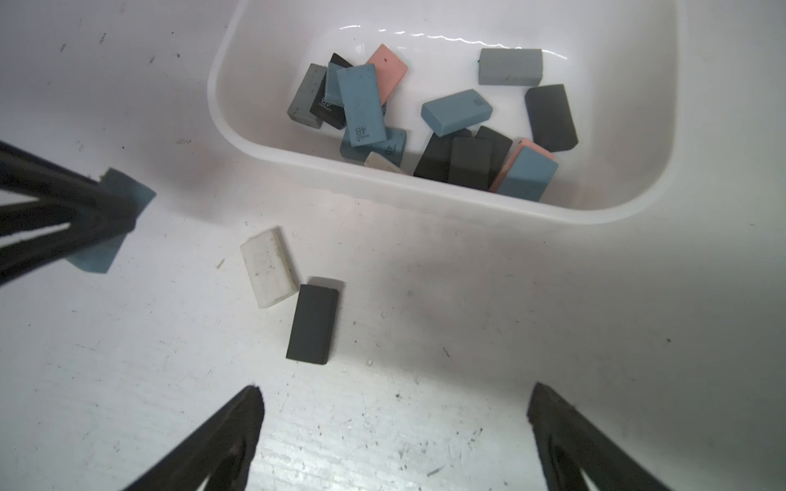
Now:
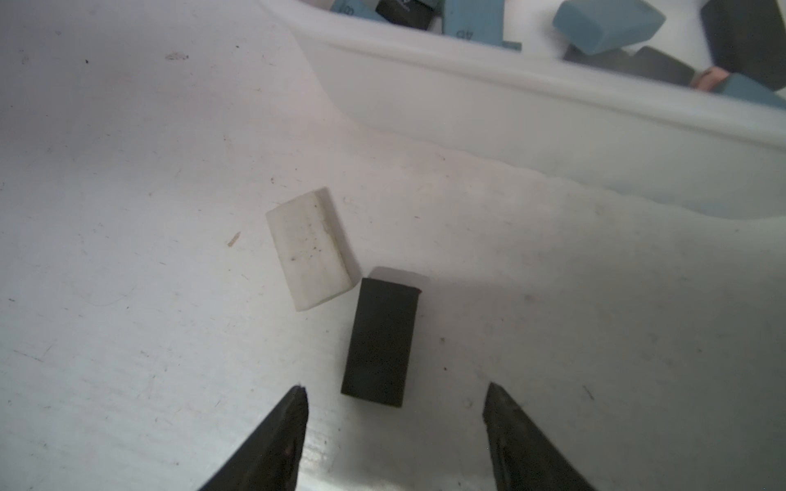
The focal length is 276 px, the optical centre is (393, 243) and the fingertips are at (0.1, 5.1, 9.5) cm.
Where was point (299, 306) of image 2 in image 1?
[261, 305]
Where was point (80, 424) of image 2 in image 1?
[120, 389]
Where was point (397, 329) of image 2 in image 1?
[321, 316]
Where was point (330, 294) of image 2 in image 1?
[280, 296]
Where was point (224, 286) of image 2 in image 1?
[214, 295]
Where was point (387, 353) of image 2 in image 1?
[314, 331]
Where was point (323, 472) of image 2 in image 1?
[276, 412]
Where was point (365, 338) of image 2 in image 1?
[301, 324]
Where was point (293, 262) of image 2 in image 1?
[257, 276]
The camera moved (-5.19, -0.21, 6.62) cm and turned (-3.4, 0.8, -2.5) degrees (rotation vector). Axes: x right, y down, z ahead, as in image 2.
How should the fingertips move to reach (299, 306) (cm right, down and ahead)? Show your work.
Same point in image 1: (261, 305)
Lens distortion: small
With the camera's turn undone = (261, 305) rotated by (3.4, -0.8, 2.5) degrees = (255, 283)
Disparity in x = 255 - 299 = -44 px
Pixels from centre = 255 - 393 = -138 px
Depth = (focal length * move right - pixels from centre * move ahead) / disparity = (276 * (-5.19) - (-138) * 6.62) / (-44) = (-1432.44 - (-913.56)) / (-44) = -518.88 / (-44) = 11.8 cm
Right of the camera ~ -4.0 cm
Down from the camera ~ 2.5 cm
From the fingertips = (right, down, depth) - fingertips = (-4.0, 2.5, 11.8) - (0.1, 5.1, 9.5) = (-4.1, -2.6, 2.3) cm
Is that point where the fingertips would close? no
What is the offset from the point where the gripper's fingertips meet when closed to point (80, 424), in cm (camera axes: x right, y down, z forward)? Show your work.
Same point in image 1: (120, 389)
Lens distortion: small
With the camera's turn undone = (120, 389) rotated by (3.4, -0.8, 2.5) degrees = (114, 359)
Disparity in y = 359 - 424 = -65 px
Pixels from centre = 359 - 243 = 116 px
Depth = (focal length * move down - pixels from centre * move ahead) / disparity = (276 * (-0.21) - 116 * 6.62) / (-65) = (-57.96 - 767.92) / (-65) = -825.88 / (-65) = 12.7 cm
Right of the camera ~ -14.4 cm
Down from the camera ~ 7.8 cm
From the fingertips = (right, down, depth) - fingertips = (-14.4, 7.8, 12.7) - (0.1, 5.1, 9.5) = (-14.5, 2.7, 3.2) cm
Is that point where the fingertips would close? no
